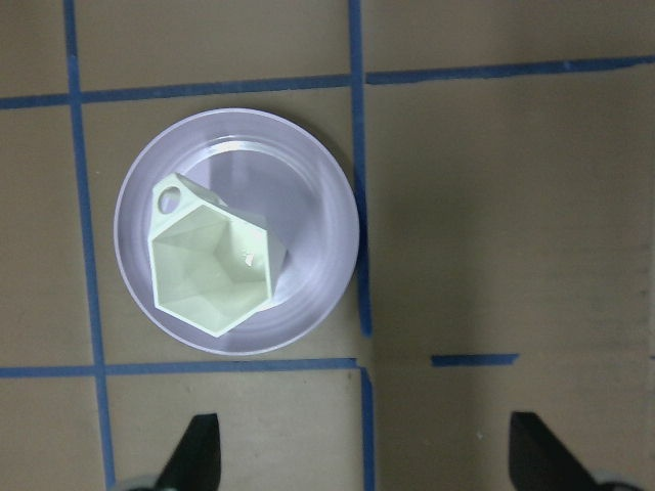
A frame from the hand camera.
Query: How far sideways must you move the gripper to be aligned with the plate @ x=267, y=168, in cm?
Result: 6.4 cm left
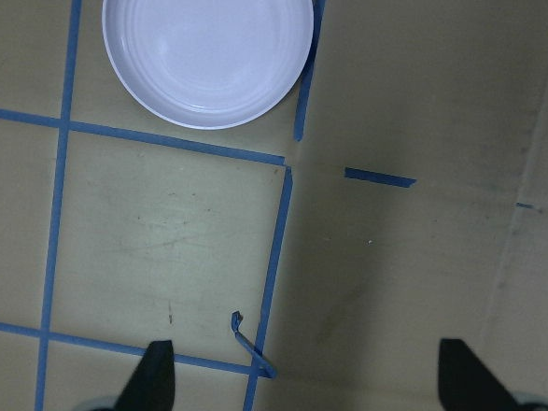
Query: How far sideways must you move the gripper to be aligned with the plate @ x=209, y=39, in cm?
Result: 7.8 cm left
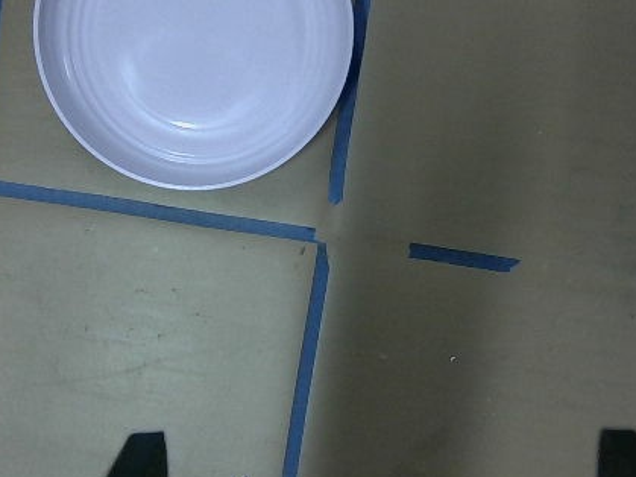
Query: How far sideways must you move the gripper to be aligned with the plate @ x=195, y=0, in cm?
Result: 10.2 cm left
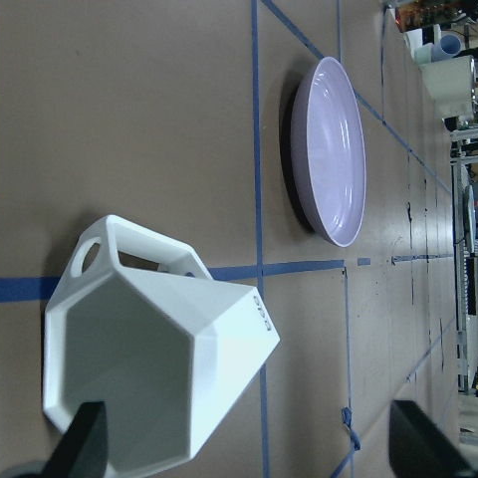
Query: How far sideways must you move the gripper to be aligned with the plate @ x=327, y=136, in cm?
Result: 11.5 cm right
